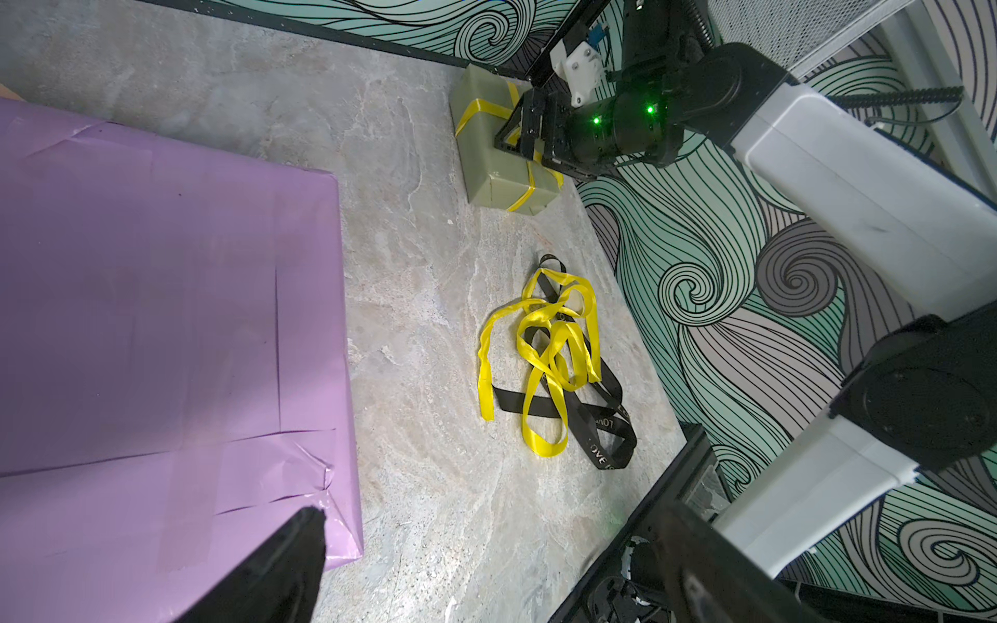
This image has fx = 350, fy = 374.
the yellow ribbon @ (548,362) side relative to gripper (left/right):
right
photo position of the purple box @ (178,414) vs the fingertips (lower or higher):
higher
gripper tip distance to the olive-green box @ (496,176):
429mm
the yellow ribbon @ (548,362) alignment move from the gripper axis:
right: 77mm and down: 177mm
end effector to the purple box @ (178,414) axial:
69mm
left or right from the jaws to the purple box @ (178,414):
left
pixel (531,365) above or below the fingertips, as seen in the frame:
above
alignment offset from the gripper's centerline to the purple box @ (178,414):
left: 151mm and down: 27mm
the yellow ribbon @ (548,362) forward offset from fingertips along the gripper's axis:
337mm
